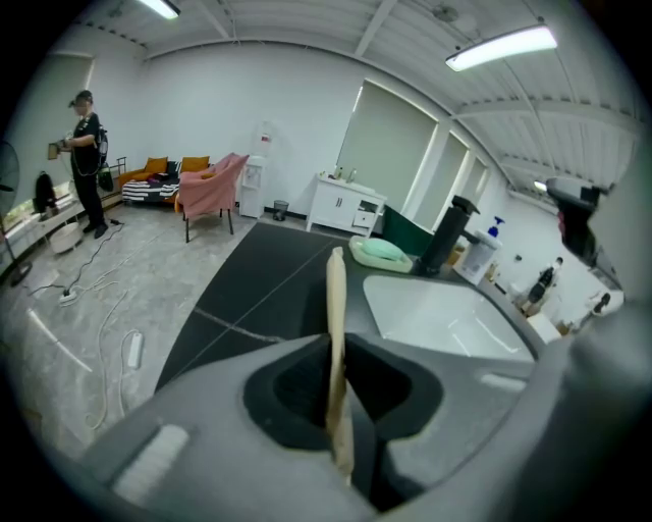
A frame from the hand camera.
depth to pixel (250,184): 5.6 ft
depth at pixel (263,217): 6.7 ft
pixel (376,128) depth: 6.1 ft
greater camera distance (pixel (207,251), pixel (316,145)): Pixel (316,145)
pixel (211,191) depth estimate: 3.6 ft
